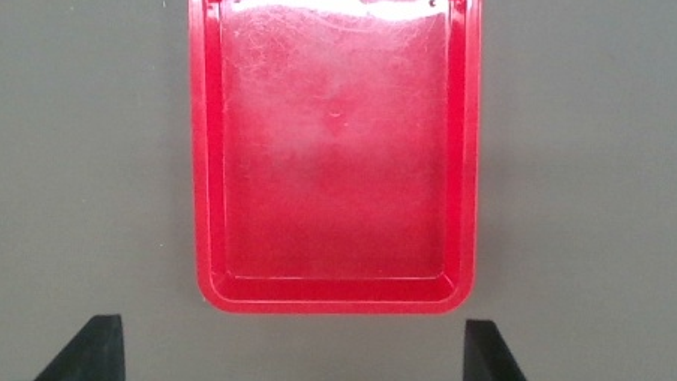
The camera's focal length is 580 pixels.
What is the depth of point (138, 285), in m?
0.59
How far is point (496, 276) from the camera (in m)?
0.58
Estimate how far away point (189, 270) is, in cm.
58.3
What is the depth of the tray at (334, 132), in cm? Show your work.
True size ≈ 26.5 cm
Edge pixels: (192, 135), (478, 135)
Size in pixels = 478 − 192 = 286 px
Depth = focal length × true size ÷ size in pixels = 580 × 26.5 ÷ 286 = 53.7 cm
